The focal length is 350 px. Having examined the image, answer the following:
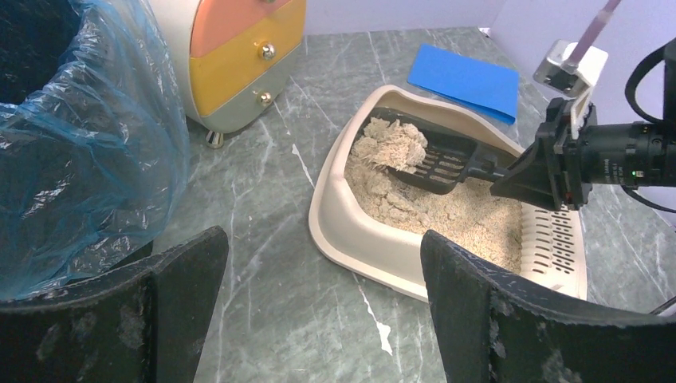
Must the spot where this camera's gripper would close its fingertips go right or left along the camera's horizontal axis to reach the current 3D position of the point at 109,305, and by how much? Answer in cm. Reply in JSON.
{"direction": "left", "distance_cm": 4.2}

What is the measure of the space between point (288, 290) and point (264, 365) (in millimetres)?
85

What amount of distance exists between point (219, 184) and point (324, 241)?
0.563 feet

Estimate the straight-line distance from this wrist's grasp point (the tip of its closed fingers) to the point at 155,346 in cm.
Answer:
7.6

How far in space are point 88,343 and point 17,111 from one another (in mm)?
150

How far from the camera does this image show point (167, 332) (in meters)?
0.097

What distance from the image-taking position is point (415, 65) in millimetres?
727

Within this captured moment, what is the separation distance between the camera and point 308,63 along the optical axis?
0.661 metres

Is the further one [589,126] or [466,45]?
[466,45]

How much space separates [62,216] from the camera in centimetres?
19.5

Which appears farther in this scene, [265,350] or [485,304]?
[265,350]

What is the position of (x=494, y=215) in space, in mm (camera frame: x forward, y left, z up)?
(525, -242, -33)

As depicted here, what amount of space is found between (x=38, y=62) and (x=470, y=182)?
0.542 metres

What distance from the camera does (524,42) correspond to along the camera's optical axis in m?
0.844

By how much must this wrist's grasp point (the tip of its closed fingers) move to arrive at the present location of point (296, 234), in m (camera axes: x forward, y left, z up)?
(0.308, 0.048, -0.036)

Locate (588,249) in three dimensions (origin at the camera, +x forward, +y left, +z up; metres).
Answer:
(0.547, -0.405, -0.090)

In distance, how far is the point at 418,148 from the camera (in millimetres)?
479

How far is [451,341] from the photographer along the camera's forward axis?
10.9 cm

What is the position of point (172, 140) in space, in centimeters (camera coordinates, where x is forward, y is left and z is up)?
(25.0, 12.0, 3.8)

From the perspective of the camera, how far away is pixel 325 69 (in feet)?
2.171

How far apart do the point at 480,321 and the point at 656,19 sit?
2.714ft

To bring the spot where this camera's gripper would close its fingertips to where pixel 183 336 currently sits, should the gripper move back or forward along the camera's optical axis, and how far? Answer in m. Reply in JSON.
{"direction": "back", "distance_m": 0.042}

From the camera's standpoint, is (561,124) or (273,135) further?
(273,135)

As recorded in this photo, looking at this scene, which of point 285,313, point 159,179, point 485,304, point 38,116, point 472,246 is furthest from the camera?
point 472,246

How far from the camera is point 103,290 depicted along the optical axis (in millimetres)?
79

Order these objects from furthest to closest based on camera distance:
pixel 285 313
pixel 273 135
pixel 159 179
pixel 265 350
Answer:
pixel 273 135
pixel 285 313
pixel 265 350
pixel 159 179

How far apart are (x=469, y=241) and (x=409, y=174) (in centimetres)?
13.8
